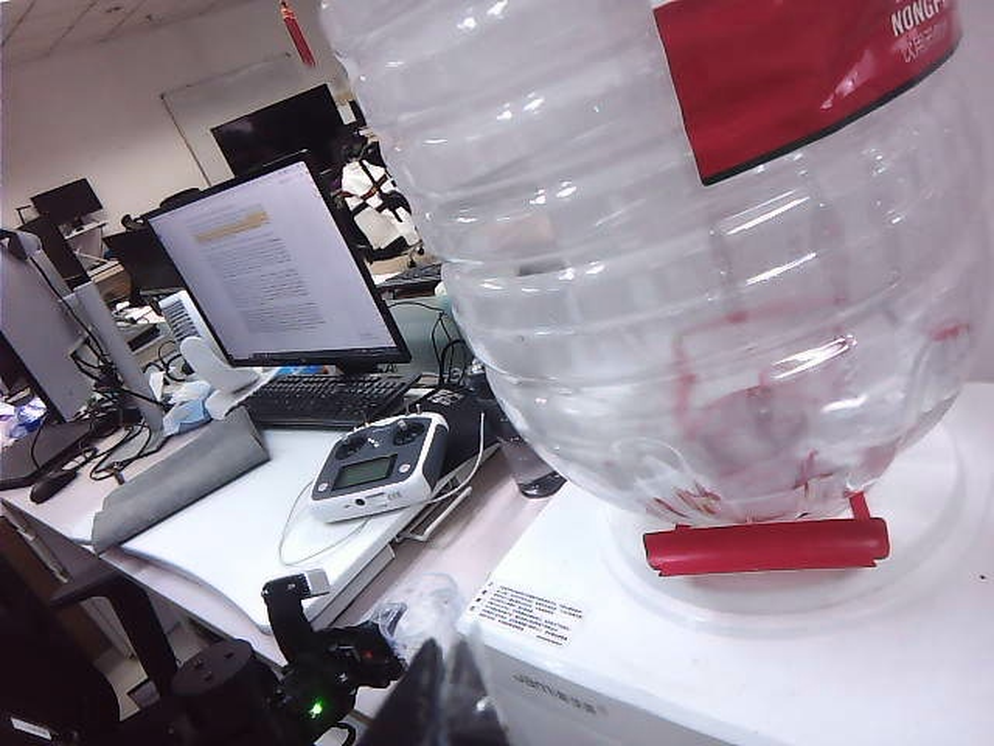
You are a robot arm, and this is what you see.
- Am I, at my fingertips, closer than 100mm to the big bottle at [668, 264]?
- No.
